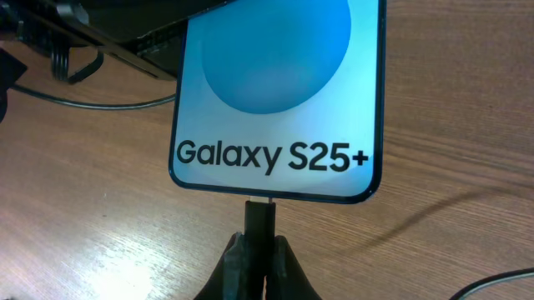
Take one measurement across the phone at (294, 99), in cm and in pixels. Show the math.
Real size ≈ 7.5 cm
Edges: (177, 96), (382, 102)
Size in pixels = √((382 − 177)² + (102 − 96)²) = 205 px
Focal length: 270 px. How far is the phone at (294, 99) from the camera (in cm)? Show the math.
Distance from the camera = focal length × real size / size in pixels = 270 × 7.5 / 205 = 9.9 cm
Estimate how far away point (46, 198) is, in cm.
43.0
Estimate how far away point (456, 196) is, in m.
0.235
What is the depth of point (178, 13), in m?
0.105
